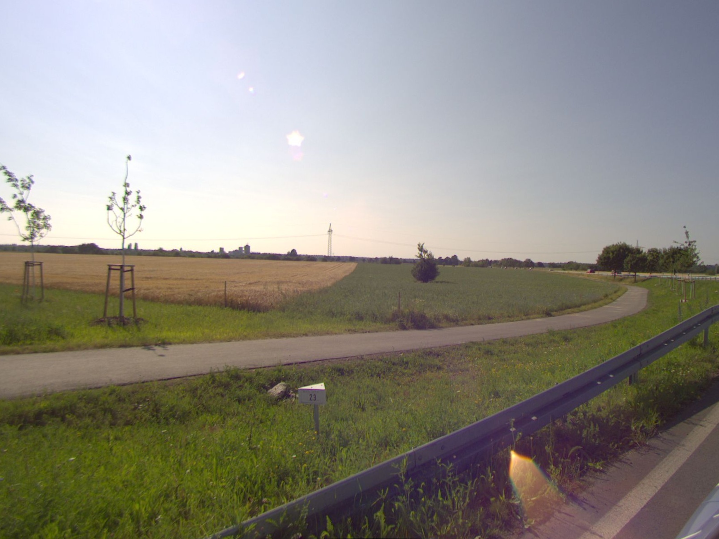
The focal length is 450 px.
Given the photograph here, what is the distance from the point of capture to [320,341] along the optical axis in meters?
11.7

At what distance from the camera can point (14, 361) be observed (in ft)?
26.6

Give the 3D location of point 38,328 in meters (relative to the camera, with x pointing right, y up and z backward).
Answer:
(-7.35, -1.29, -10.50)

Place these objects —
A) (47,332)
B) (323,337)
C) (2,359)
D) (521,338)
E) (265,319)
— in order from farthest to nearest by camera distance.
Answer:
(265,319)
(521,338)
(323,337)
(47,332)
(2,359)

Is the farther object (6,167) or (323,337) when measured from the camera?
(6,167)

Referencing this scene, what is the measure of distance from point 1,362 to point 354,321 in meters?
10.6

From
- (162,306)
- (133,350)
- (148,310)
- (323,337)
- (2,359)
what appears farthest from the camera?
(162,306)

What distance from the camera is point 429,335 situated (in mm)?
13995

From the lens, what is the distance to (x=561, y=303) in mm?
31003

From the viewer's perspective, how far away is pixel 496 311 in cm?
2259

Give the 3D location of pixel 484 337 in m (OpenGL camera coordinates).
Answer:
(3.94, -2.07, -13.93)

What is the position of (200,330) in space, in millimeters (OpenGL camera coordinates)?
(-4430, -1633, -12654)

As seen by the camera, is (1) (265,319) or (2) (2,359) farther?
(1) (265,319)

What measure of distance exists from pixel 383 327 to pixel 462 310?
8066 millimetres

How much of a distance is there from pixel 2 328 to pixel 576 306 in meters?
34.0

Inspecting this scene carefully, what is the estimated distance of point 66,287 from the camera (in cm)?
2624

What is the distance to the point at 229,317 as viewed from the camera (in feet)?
54.7

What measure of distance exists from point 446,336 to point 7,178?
20021 millimetres

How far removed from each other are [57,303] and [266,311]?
28.0ft

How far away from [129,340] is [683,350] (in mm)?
11003

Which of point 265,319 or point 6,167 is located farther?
point 6,167

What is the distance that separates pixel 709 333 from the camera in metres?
8.64

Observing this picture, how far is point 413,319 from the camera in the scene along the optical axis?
1656 centimetres
